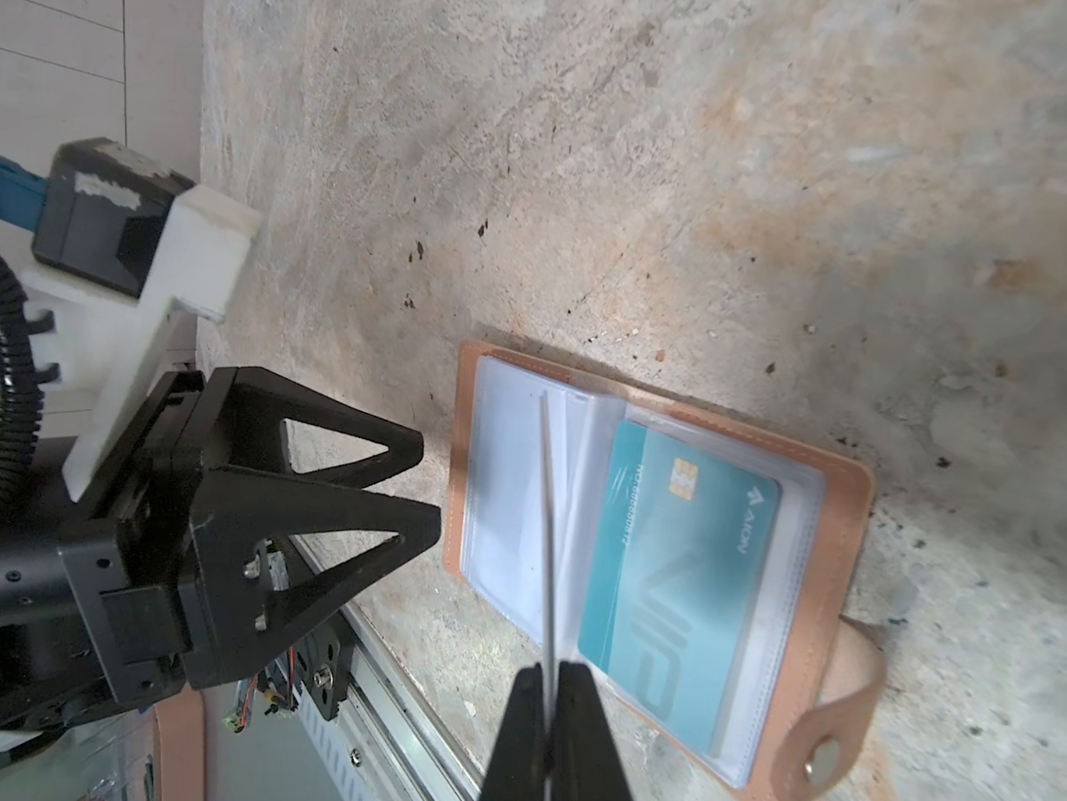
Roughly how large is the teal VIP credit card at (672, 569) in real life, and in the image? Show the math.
Physical size ≈ 8.6 cm
Opposite edges: (641, 706), (700, 452)
Apparent size = √((700 − 641)² + (706 − 452)²) = 261 px
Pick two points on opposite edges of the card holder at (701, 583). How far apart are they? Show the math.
Physical size ≈ 9.8 cm
Opposite edges: (612, 689), (707, 411)
Apparent size = √((707 − 612)² + (689 − 411)²) = 294 px
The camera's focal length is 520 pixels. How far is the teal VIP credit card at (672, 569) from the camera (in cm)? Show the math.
Depth = focal length × physical size / apparent size = 520 × 8.6 / 261 = 17.1 cm
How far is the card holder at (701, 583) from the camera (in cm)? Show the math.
Depth = focal length × physical size / apparent size = 520 × 9.8 / 294 = 17.3 cm
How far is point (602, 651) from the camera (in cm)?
18.7
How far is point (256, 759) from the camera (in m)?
0.48
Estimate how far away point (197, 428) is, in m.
0.19
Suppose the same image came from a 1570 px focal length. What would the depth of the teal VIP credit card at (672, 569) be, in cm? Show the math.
Depth = focal length × physical size / apparent size = 1570 × 8.6 / 261 = 51.7 cm
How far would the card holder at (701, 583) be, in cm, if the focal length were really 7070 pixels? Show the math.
Depth = focal length × physical size / apparent size = 7070 × 9.8 / 294 = 235.7 cm
